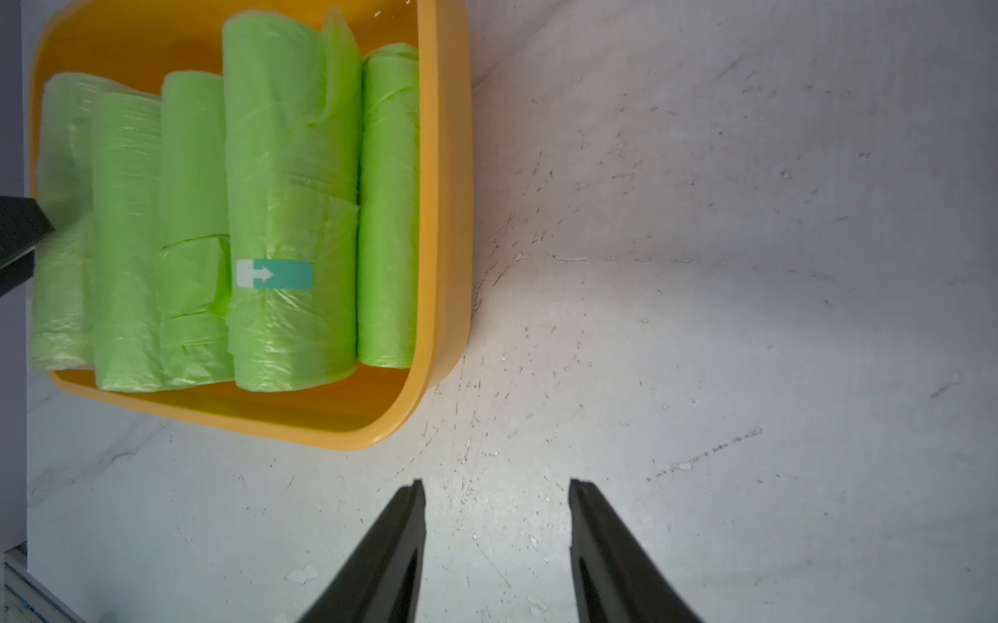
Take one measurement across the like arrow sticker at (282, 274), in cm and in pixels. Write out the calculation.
Physical span ≈ 2.9 cm
Endpoints: (234, 273), (312, 275)
Span in pixels = √((312 - 234)² + (275 - 273)²) = 78 px
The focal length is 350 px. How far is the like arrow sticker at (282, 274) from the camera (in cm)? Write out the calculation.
Depth = focal length × physical span / span in pixels = 350 × 2.9 / 78 = 13.0 cm
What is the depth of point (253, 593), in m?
0.283
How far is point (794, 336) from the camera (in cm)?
15.1
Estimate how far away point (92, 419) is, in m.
0.380
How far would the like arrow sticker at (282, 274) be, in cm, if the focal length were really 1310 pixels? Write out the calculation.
Depth = focal length × physical span / span in pixels = 1310 × 2.9 / 78 = 48.7 cm
